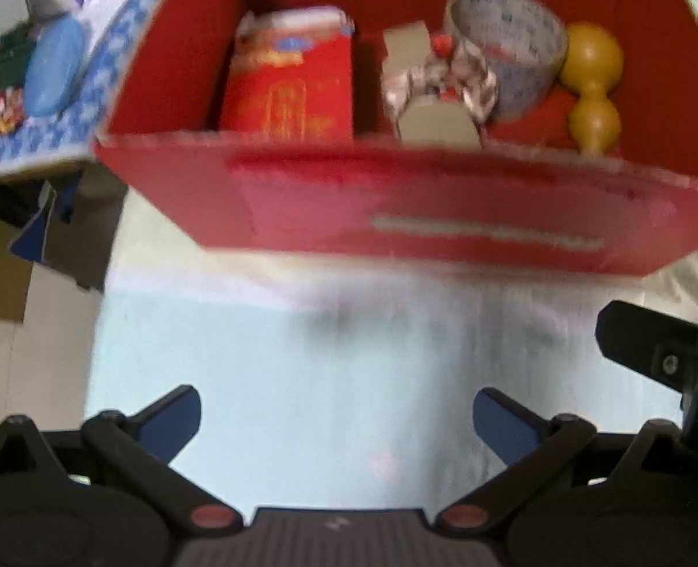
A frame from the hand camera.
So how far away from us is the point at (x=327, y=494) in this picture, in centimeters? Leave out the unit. 22.3
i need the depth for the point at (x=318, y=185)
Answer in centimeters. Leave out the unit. 15.7
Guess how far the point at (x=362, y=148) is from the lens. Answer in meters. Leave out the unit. 0.132
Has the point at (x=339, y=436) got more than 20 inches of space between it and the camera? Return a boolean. False
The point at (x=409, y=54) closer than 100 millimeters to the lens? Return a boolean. False
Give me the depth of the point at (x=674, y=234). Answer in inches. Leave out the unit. 6.4
